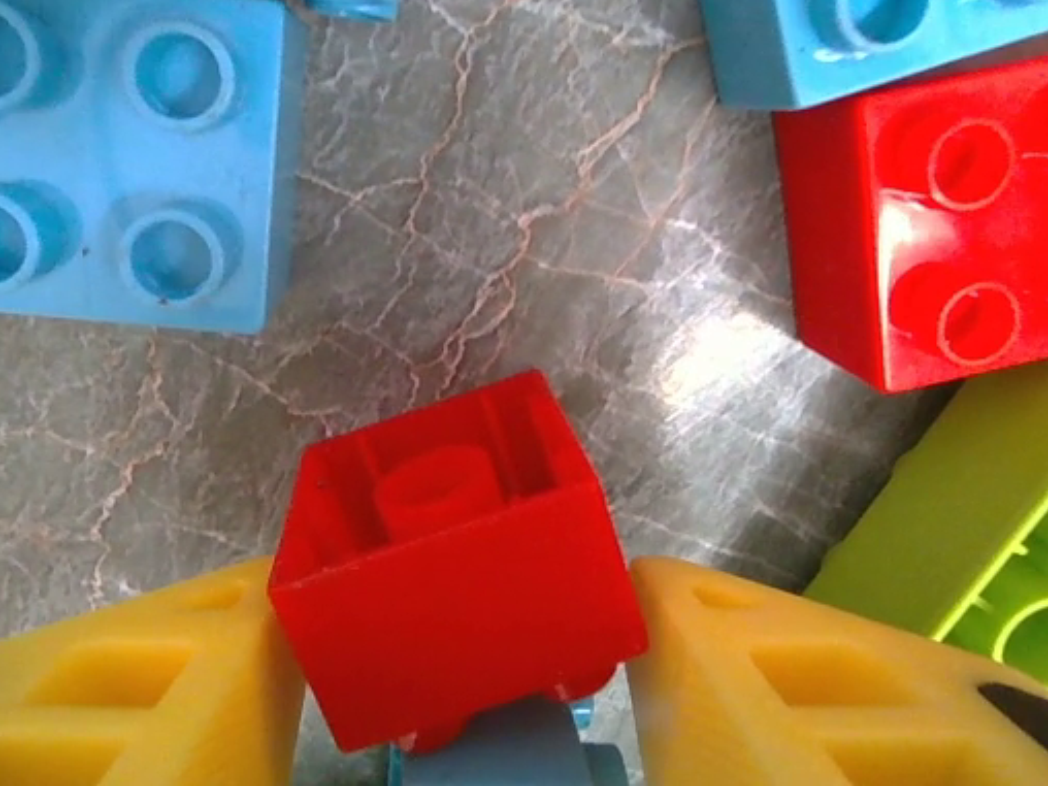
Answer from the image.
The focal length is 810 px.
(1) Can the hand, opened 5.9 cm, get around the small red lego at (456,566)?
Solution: Yes
